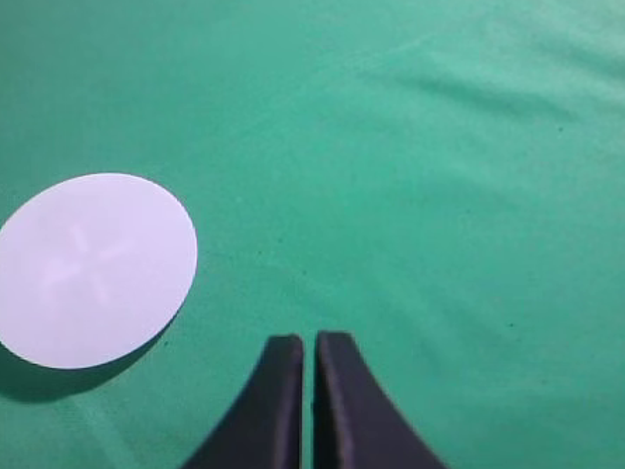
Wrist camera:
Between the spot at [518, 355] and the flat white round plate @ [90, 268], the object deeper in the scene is the flat white round plate @ [90, 268].
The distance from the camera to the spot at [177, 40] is 18.2 in.
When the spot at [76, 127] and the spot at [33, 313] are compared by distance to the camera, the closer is the spot at [33, 313].
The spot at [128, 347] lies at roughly 13.9 in from the camera.
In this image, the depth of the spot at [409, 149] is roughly 15.2 in.
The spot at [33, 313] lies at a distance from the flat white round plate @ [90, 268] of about 1.5 in.
